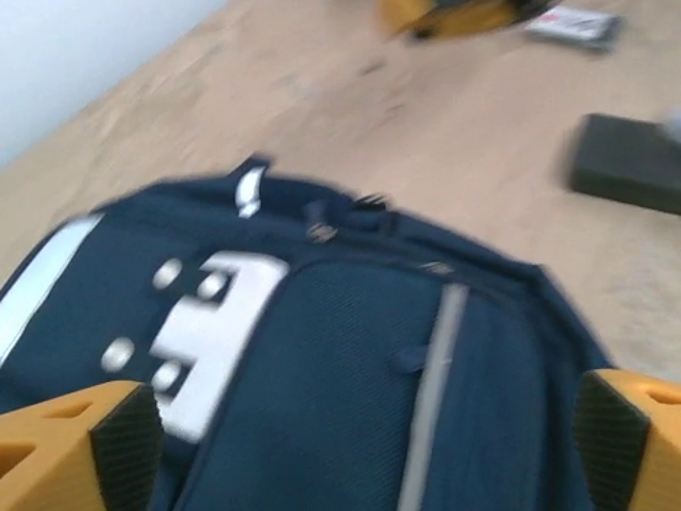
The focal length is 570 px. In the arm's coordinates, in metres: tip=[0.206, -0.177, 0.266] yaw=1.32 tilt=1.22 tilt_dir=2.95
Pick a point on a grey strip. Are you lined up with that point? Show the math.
Grey strip: at (454, 301)
Going straight down, the gripper lands: below the image
Offset right in the image ≈ 0.018 m
Offset up in the image ≈ 0.136 m
Image right, in the arm's axes = (cos(yaw), sin(yaw)) = (cos(1.32), sin(1.32)) = (0.248, 0.969)
Image up, in the arm's axes = (-sin(yaw), cos(yaw)) = (-0.969, 0.248)
Move = offset right × image right + offset up × image up = 0.018 × (0.248, 0.969) + 0.136 × (-0.969, 0.248) = (-0.127, 0.051) m
Goal = tip + move = (0.206, -0.177) + (-0.127, 0.051) = (0.079, -0.126) m
Distance to move = √((-0.127)² + 0.051²) = 0.137 m
Lined up (within 0.02 m)? 0.137 ≥ 0.02, so no
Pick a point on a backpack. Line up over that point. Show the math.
Backpack: at (364, 377)
Going straight down, the gripper lands: below the image
Offset right in the image ≈ -0.033 m
Offset up in the image ≈ 0.098 m
Image right, in the arm's axes = (cos(yaw), sin(yaw)) = (cos(1.32), sin(1.32)) = (0.248, 0.969)
Image up, in the arm's axes = (-sin(yaw), cos(yaw)) = (-0.969, 0.248)
Move = offset right × image right + offset up × image up = -0.033 × (0.248, 0.969) + 0.098 × (-0.969, 0.248) = (-0.103, -0.008) m
Goal = tip + move = (0.206, -0.177) + (-0.103, -0.008) = (0.103, -0.185) m
Distance to move = √((-0.103)² + (-0.008)²) = 0.103 m
Already lined up (within 0.02 m)? 0.103 ≥ 0.02, so no
